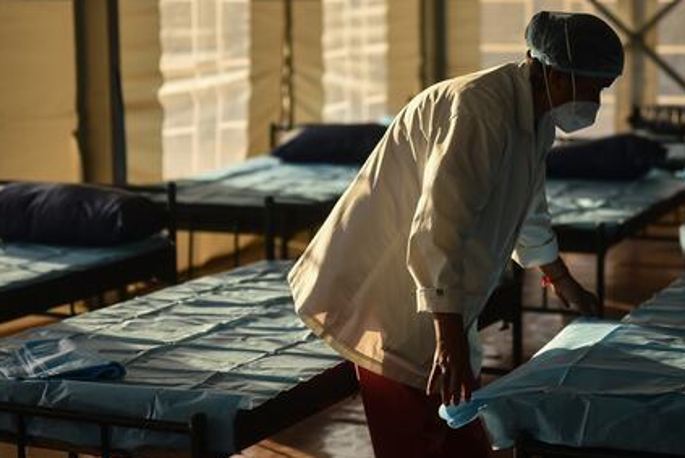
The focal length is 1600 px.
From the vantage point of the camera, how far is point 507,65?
3118mm

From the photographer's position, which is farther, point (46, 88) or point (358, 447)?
point (46, 88)

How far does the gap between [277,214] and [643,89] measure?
13.5 feet

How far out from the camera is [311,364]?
343 centimetres

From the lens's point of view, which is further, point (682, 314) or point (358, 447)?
point (358, 447)

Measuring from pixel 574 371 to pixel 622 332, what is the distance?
1.66 ft

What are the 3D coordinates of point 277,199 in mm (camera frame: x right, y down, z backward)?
(-235, -106, -5843)

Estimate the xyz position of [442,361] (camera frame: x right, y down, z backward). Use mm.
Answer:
(180, 238, -2862)

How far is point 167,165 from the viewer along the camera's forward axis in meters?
7.22

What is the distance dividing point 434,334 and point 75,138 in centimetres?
363

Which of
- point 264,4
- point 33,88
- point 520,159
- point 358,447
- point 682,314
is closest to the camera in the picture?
point 520,159

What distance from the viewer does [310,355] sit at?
11.6ft

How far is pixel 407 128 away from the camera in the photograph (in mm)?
3121

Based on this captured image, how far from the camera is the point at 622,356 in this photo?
3.22m

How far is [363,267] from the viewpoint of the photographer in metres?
3.21

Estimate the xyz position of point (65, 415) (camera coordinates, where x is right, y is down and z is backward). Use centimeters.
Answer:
(-51, 34, -297)

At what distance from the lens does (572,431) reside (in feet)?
9.24

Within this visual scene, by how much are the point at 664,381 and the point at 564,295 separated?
47 cm

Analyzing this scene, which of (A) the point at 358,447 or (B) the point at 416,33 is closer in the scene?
(A) the point at 358,447

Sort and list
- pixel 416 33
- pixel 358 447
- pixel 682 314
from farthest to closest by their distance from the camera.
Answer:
pixel 416 33 > pixel 358 447 > pixel 682 314

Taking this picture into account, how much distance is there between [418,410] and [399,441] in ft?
0.24

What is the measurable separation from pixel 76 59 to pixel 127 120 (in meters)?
0.41

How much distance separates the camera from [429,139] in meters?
3.04
